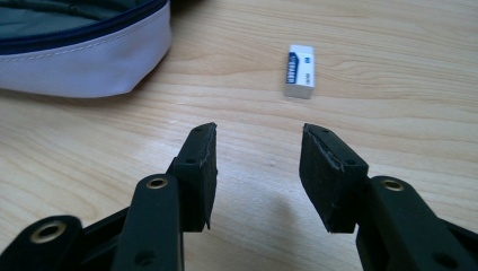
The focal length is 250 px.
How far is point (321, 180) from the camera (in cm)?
8.2
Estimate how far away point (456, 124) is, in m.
0.149
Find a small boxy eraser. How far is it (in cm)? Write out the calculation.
Position in the image: (301, 76)
Edges: (288, 70), (313, 73)
Span in pixels = √((313 − 288)² + (73 − 70)²) = 25 px
True span ≈ 1.7 cm
Distance from the camera = focal length × true span ÷ span in pixels = 250 × 1.7 ÷ 25 = 17.0 cm
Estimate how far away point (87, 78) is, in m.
0.128
